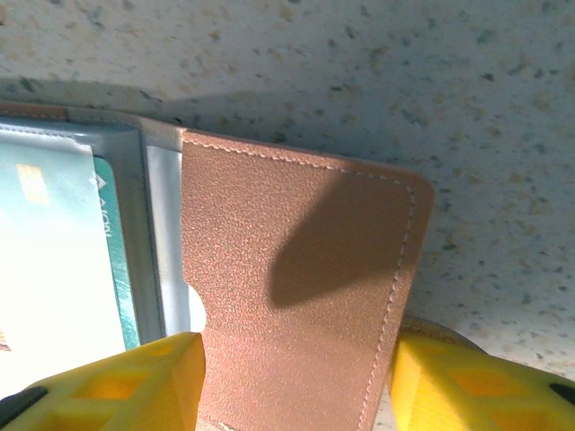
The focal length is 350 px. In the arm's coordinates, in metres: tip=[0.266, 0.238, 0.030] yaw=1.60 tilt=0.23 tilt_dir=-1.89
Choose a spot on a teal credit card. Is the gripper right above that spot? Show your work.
Teal credit card: pixel (104, 174)
Going straight down, the gripper lands at: (294, 349)
Gap right in the image ≈ -0.050 m
Gap up in the image ≈ 0.045 m
Image right, in the arm's axes = (cos(yaw), sin(yaw)) = (cos(1.60), sin(1.60)) = (-0.029, 1.000)
Image up, in the arm's axes = (-sin(yaw), cos(yaw)) = (-1.000, -0.029)
Move = gap right × image right + gap up × image up = -0.050 × (-0.029, 1.000) + 0.045 × (-1.000, -0.029) = (-0.044, -0.051) m
Target = tip + move = (0.266, 0.238) + (-0.044, -0.051) = (0.222, 0.187) m
Length of the move = √((-0.044)² + (-0.051)²) = 0.067 m
Lined up (within 0.02 m)? 0.067 ≥ 0.02, so no
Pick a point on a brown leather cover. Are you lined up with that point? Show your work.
Brown leather cover: pixel (302, 241)
Going straight down, the gripper lands at: (294, 349)
Gap right in the image ≈ 0.002 m
Gap up in the image ≈ 0.031 m
Image right, in the arm's axes = (cos(yaw), sin(yaw)) = (cos(1.60), sin(1.60)) = (-0.029, 1.000)
Image up, in the arm's axes = (-sin(yaw), cos(yaw)) = (-1.000, -0.029)
Move = gap right × image right + gap up × image up = 0.002 × (-0.029, 1.000) + 0.031 × (-1.000, -0.029) = (-0.031, 0.001) m
Target = tip + move = (0.266, 0.238) + (-0.031, 0.001) = (0.235, 0.239) m
Length of the move = √((-0.031)² + 0.001²) = 0.031 m
Lined up (within 0.02 m)? 0.031 ≥ 0.02, so no
